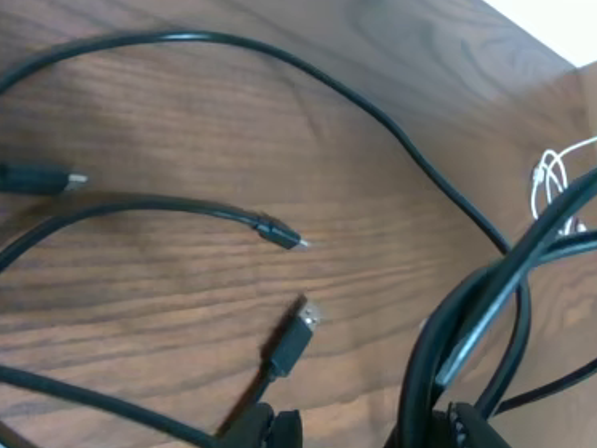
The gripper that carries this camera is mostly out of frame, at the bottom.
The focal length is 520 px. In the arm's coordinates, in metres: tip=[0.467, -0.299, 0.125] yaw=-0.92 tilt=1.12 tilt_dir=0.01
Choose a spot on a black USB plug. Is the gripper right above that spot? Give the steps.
Black USB plug: at (47, 181)
Spot straight below the gripper: (357, 432)
Gap right in the image ≈ -0.022 m
Gap up in the image ≈ 0.082 m
Image right, in the arm's axes = (cos(yaw), sin(yaw)) = (cos(-0.92), sin(-0.92)) = (0.606, -0.796)
Image up, in the arm's axes = (-sin(yaw), cos(yaw)) = (0.796, 0.606)
Move = gap right × image right + gap up × image up = -0.022 × (0.606, -0.796) + 0.082 × (0.796, 0.606) = (0.052, 0.067) m
Target = tip + move = (0.467, -0.299) + (0.052, 0.067) = (0.519, -0.232) m
Length of the move = √(0.052² + 0.067²) = 0.085 m
Lined up (within 0.02 m)? 0.085 ≥ 0.02, so no
